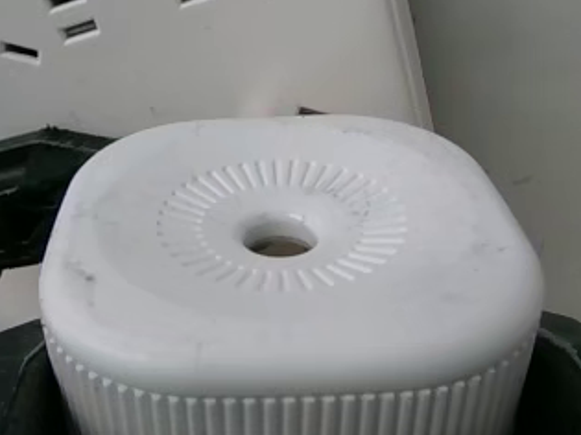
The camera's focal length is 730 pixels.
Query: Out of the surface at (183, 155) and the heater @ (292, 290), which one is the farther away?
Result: The surface at (183, 155)
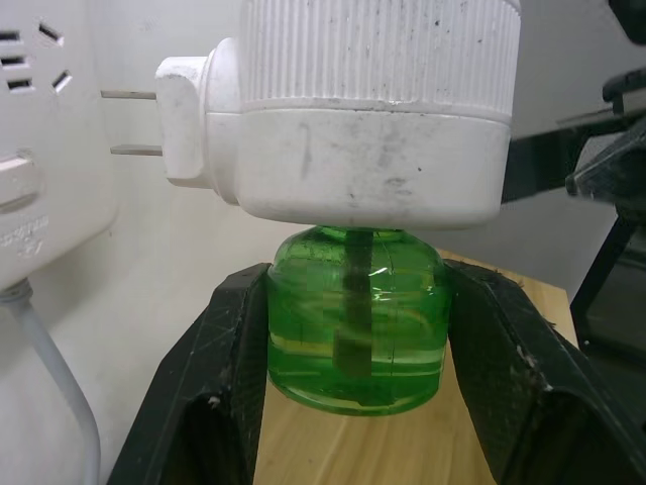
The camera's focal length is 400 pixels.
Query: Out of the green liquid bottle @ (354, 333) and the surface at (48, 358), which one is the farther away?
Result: The surface at (48, 358)
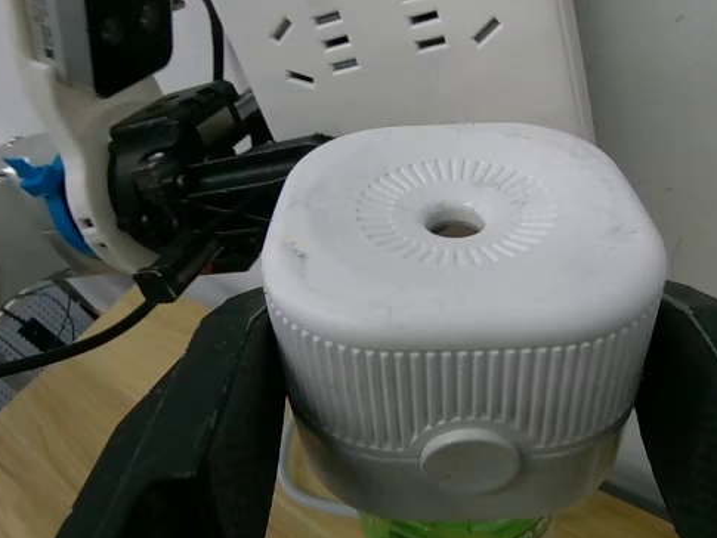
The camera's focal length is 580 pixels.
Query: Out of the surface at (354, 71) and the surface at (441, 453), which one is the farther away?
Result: The surface at (354, 71)
